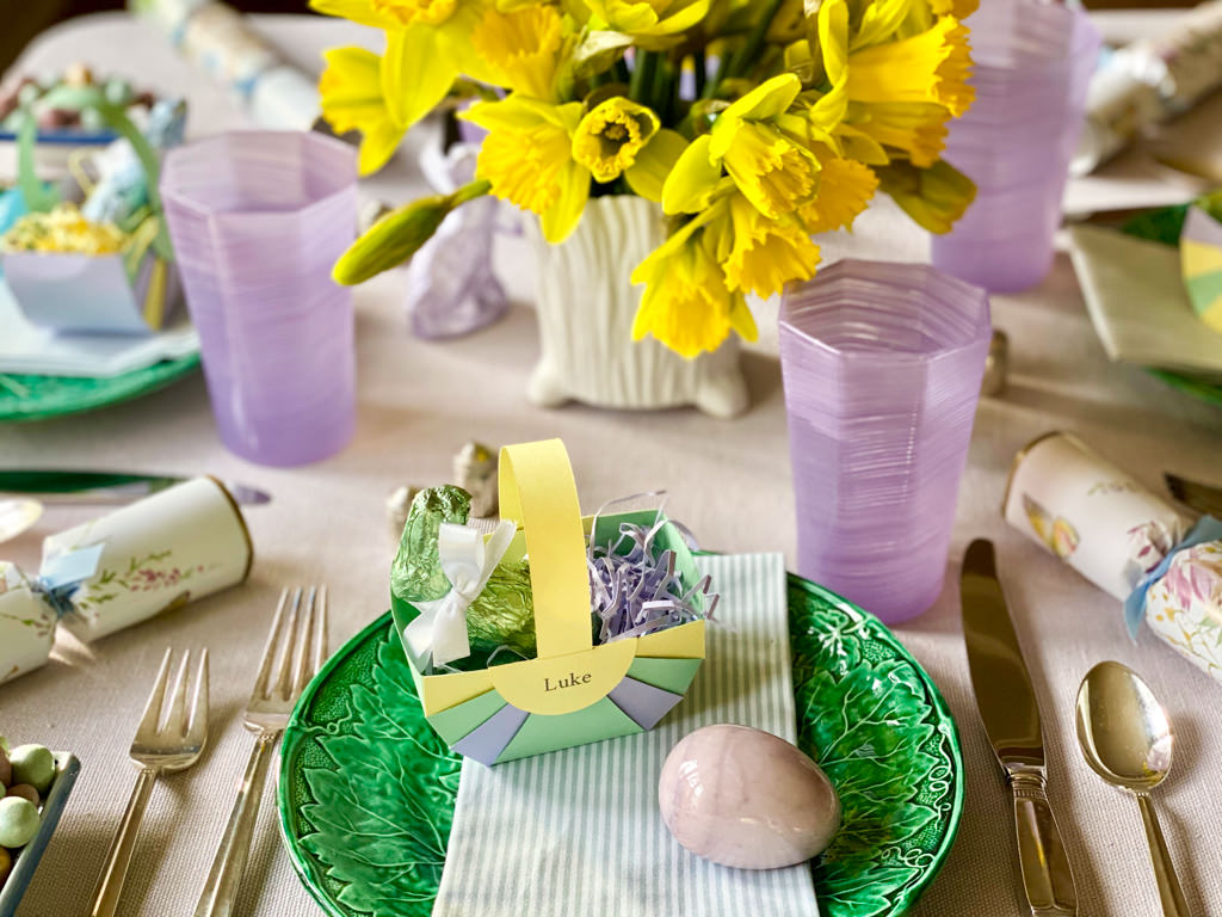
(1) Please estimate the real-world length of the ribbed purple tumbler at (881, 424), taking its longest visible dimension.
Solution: About 13.1cm.
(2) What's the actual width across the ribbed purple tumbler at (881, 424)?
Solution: About 6.7cm.
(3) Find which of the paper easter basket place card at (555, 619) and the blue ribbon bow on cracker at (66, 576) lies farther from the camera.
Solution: The blue ribbon bow on cracker.
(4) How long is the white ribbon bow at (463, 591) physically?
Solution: About 5.2cm.
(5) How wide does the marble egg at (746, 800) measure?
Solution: About 4.3cm.
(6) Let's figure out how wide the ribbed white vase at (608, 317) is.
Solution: About 11.8cm.
